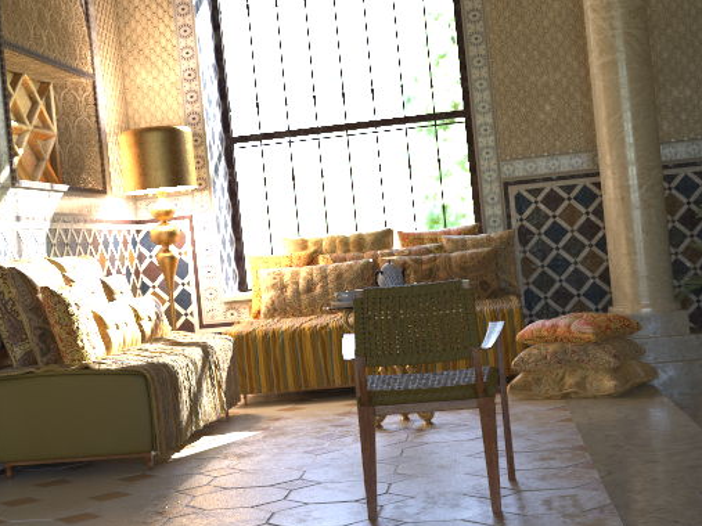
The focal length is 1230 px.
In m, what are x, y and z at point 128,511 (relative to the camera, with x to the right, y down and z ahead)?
(-1.32, 1.47, 7.19)

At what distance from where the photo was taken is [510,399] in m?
10.6

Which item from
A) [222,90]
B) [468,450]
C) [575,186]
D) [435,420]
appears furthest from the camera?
[222,90]

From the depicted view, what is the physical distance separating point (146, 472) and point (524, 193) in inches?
227

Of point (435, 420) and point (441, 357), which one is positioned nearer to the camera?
point (441, 357)

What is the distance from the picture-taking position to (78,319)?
8779 mm

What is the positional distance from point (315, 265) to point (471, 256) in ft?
5.33

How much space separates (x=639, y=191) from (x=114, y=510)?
641cm

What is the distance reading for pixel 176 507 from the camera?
7.20m

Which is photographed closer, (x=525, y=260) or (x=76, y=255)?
(x=76, y=255)

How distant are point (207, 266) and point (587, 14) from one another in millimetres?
4662

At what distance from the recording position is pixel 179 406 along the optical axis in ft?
29.4

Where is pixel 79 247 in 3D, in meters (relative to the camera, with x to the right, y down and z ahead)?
(-2.51, -0.15, 11.18)

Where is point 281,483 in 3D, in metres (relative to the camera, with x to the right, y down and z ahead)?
(-0.43, 1.38, 7.65)

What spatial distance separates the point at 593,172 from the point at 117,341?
18.3ft

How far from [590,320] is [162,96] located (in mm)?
5350

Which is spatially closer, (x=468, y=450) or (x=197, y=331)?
(x=468, y=450)

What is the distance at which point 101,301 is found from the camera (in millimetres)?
9851

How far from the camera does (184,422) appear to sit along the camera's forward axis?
910cm

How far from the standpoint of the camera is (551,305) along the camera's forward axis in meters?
12.7

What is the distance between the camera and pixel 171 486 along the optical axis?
25.8 feet

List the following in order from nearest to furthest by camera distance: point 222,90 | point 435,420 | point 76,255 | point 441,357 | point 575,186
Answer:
point 441,357
point 435,420
point 76,255
point 575,186
point 222,90

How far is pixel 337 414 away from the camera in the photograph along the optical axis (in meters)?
10.6
